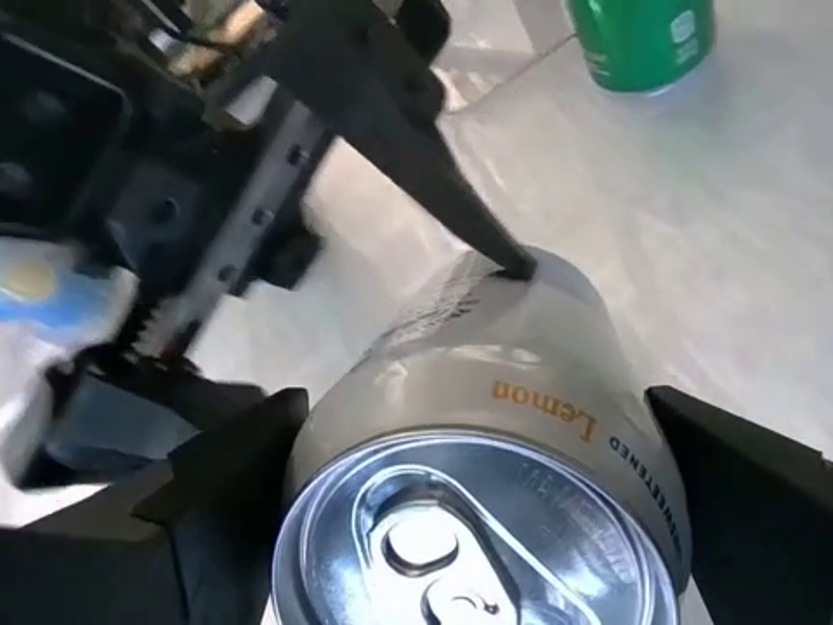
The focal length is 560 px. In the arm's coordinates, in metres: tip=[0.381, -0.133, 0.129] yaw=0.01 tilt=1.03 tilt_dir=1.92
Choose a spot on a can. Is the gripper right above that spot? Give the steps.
Can: pixel (486, 511)
Spot straight below the gripper: (483, 415)
Offset right in the image ≈ 0.009 m
Offset up in the image ≈ -0.024 m
Image right, in the arm's axes = (cos(yaw), sin(yaw)) = (cos(0.01), sin(0.01)) = (1.000, 0.010)
Image up, in the arm's axes = (-sin(yaw), cos(yaw)) = (-0.010, 1.000)
Move = offset right · image right + offset up · image up = 0.009 · (1.000, 0.010) + (-0.024) · (-0.010, 1.000) = (0.009, -0.024) m
New position = tip + move = (0.381, -0.133) + (0.009, -0.024) = (0.390, -0.157) m
Distance to move = √(0.009² + (-0.024)²) = 0.026 m
Lined up (within 0.02 m)? 0.026 ≥ 0.02, so no
